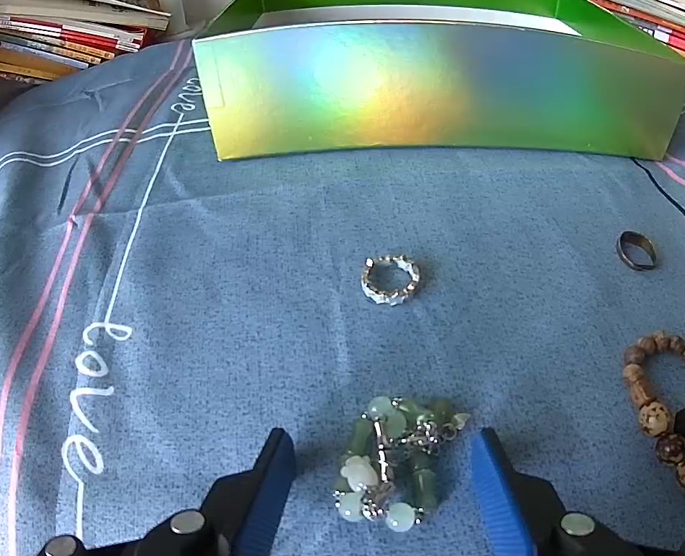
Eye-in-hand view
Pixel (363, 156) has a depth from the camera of 23.0 cm.
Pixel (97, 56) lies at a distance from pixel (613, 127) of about 50.7 cm.
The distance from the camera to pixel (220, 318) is 16.2 cm.
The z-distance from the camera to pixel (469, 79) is 20.0 cm.
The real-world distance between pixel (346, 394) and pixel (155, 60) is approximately 41.0 cm.
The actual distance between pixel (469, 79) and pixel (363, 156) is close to 6.9 cm.
